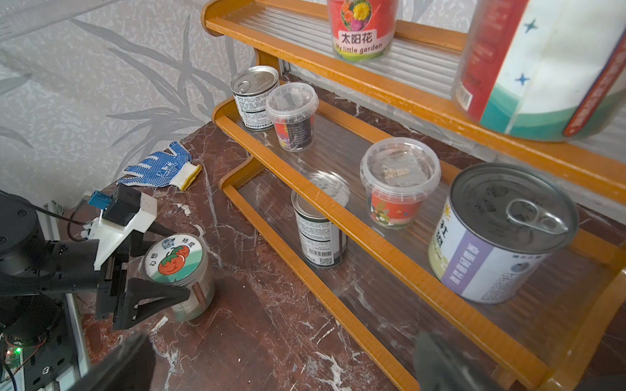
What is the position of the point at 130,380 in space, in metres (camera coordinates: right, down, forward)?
(-0.054, 0.051, 0.078)

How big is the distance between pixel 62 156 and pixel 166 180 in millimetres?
256

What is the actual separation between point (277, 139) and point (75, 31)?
0.499 m

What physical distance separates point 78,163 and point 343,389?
0.727m

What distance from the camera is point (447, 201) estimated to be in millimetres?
226

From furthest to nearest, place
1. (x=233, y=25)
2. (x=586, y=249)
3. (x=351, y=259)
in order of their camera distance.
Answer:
(x=351, y=259) > (x=233, y=25) > (x=586, y=249)

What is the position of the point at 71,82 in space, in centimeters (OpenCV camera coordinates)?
(-52.3, -22.7, 53.8)

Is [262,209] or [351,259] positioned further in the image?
[262,209]

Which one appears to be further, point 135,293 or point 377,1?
point 135,293

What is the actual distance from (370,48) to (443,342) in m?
0.221

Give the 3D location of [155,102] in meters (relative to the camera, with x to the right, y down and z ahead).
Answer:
(-0.413, -0.226, 0.677)

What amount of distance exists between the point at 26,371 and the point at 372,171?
22.42 inches

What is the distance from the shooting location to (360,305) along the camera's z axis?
1.355ft

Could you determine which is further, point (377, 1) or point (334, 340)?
point (334, 340)

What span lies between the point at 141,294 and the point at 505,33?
373 millimetres

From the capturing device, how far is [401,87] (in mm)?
217

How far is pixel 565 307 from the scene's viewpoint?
0.252 meters

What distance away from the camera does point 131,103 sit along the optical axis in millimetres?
640

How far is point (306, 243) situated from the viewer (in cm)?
40.2

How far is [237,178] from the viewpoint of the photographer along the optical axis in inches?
21.99

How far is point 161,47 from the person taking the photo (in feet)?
2.058

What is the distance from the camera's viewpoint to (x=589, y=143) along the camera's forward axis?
0.169 metres

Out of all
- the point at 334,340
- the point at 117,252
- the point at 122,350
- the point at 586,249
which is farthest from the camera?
the point at 334,340
